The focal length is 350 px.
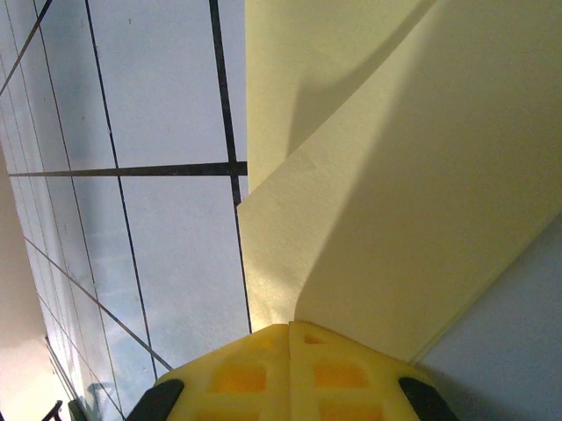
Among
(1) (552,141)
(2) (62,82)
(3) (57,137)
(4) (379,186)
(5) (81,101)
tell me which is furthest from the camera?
(3) (57,137)

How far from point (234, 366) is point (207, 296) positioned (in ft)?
0.200

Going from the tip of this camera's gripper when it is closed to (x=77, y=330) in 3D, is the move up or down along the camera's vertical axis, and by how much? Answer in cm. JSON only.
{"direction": "down", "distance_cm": 8.9}

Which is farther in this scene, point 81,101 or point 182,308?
point 81,101

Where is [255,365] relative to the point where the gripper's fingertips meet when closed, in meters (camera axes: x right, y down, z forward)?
(-0.007, -0.004, -0.023)

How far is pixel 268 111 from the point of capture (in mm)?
84

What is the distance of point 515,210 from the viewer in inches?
2.05

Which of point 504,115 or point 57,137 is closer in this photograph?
point 504,115

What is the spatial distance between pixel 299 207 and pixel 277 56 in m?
0.035

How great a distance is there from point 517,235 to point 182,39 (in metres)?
0.103

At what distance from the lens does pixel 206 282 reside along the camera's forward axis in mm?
127

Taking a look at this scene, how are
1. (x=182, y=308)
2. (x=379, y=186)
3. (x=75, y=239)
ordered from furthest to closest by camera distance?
(x=75, y=239) → (x=182, y=308) → (x=379, y=186)

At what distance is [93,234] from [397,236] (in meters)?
0.223

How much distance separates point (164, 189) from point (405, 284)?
102mm

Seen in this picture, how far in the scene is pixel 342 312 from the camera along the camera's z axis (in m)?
0.080

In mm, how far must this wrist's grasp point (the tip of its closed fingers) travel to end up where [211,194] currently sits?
51

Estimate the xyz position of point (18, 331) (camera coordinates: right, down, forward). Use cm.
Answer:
(-47.2, 21.1, 61.9)

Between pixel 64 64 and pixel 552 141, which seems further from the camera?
pixel 64 64

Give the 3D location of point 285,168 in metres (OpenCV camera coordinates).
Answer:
(0.001, -0.011, 0.083)

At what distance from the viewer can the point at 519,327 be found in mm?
54

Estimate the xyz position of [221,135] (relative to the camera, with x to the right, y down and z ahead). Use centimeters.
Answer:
(-1.7, -2.3, 10.1)

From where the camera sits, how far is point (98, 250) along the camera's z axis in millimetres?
231

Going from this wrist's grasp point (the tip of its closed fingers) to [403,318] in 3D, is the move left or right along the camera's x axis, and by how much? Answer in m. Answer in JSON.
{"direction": "right", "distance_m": 0.023}

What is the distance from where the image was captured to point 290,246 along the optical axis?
0.285 feet

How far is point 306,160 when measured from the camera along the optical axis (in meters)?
0.078

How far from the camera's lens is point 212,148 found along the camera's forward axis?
106 millimetres

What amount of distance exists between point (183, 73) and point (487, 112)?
0.090 metres
